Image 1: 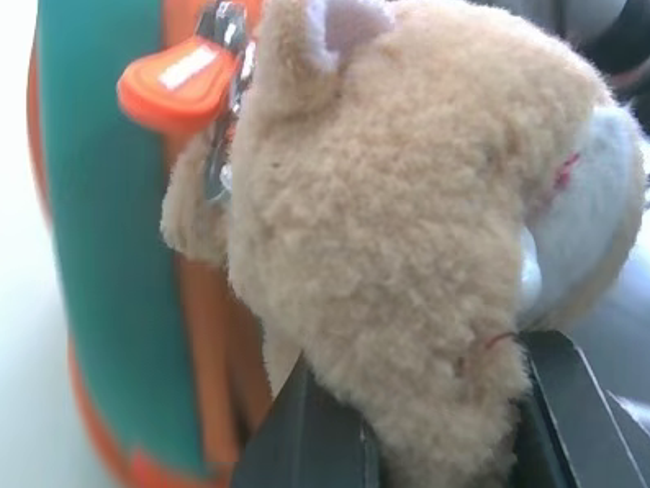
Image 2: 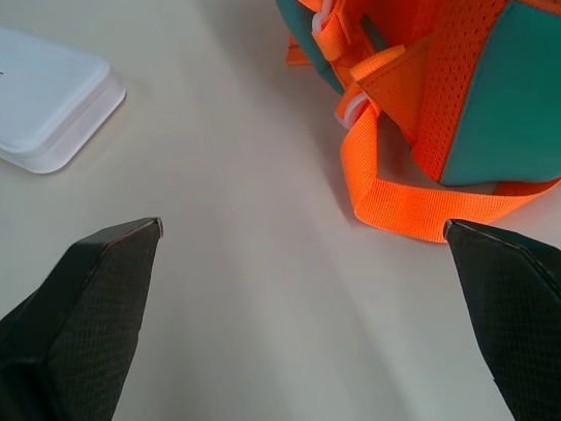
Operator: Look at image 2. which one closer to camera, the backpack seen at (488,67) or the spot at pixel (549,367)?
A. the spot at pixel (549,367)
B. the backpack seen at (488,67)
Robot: A
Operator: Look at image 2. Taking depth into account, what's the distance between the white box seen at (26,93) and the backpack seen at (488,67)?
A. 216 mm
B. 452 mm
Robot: A
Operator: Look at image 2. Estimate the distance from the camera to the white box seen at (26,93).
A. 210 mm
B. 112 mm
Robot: A
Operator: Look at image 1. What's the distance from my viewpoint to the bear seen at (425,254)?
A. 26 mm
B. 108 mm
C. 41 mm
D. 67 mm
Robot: D
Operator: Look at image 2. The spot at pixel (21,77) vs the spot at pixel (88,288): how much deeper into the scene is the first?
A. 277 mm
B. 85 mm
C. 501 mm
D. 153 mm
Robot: D
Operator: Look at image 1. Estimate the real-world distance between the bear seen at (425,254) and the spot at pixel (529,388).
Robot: 18 mm
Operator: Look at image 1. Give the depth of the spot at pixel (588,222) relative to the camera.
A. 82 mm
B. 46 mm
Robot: A
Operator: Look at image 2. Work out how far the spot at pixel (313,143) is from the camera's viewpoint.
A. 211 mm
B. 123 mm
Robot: A
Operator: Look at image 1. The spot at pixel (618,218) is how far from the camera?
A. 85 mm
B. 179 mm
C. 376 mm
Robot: A
